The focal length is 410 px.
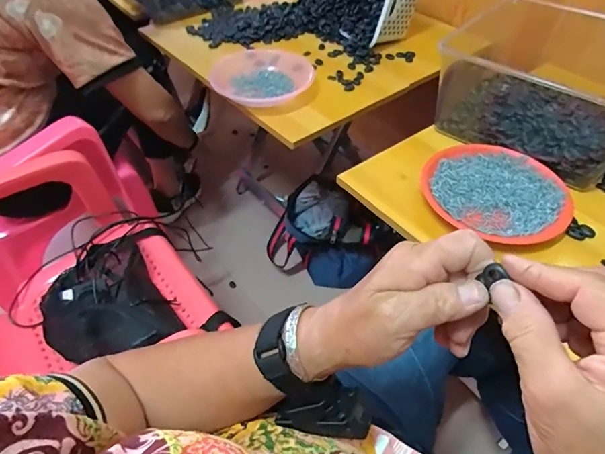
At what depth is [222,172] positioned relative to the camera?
1.832 meters

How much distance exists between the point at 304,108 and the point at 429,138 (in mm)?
235

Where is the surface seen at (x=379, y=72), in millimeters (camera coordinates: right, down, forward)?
(160, -321, 848)

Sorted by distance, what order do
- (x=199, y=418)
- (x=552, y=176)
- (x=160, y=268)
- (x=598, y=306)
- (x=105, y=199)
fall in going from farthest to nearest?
(x=105, y=199)
(x=160, y=268)
(x=552, y=176)
(x=199, y=418)
(x=598, y=306)

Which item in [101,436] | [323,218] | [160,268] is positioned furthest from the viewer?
[323,218]

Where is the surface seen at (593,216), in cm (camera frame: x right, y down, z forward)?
(39.7, -1.4, 55.6)

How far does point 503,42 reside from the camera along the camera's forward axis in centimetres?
90.6

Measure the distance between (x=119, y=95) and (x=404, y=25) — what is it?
0.615m

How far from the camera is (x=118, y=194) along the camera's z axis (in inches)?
36.54

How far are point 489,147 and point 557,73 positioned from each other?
393 mm

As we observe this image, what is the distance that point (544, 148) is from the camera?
61.6 cm

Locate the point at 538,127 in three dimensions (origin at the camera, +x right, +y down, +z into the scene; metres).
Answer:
(0.371, -0.157, 0.643)

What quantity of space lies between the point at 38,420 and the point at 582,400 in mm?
255

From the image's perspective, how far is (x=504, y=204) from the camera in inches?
22.30

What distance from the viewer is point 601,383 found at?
0.580ft

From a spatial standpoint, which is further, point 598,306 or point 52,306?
point 52,306

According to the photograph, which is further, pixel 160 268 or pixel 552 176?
pixel 160 268

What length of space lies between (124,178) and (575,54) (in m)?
0.974

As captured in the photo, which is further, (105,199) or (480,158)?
(105,199)

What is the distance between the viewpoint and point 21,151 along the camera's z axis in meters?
0.684

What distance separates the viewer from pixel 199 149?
5.968 feet

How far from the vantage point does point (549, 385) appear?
184 mm

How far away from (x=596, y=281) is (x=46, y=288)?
795mm
